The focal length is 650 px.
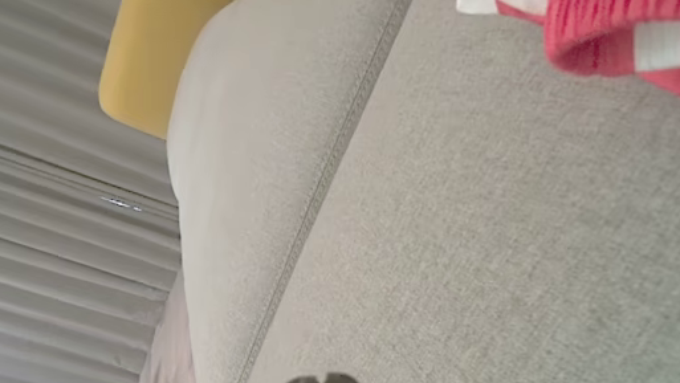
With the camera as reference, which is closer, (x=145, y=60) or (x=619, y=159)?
(x=619, y=159)

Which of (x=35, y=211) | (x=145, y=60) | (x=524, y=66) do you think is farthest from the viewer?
(x=35, y=211)

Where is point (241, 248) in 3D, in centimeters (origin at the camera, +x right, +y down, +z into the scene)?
(-9.9, 5.7, 66.3)

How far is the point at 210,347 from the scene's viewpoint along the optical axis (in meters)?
0.677

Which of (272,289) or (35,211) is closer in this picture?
(272,289)

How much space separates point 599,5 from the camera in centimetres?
14.5

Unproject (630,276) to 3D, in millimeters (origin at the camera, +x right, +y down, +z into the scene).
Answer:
(69, 20, 157)

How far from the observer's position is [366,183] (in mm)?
342

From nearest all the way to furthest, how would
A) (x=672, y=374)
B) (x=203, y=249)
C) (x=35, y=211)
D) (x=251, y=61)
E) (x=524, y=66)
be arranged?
(x=672, y=374), (x=524, y=66), (x=203, y=249), (x=251, y=61), (x=35, y=211)

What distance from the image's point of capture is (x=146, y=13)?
107.42 inches

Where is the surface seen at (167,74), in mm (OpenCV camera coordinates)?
(-707, -465, 2819)

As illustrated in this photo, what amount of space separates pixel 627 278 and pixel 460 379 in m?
0.061

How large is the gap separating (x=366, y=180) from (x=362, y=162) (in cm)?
2.3

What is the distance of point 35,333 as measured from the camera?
372.4 centimetres

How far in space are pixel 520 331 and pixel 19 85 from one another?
3.722 m

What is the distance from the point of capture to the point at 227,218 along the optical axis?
2.435 ft

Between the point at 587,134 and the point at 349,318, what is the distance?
13.3cm

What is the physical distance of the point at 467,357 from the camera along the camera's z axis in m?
0.197

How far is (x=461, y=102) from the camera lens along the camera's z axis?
272 mm

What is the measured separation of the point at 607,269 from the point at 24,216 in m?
3.866

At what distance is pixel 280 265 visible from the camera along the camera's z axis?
0.606 m

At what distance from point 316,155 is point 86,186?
332.0 centimetres
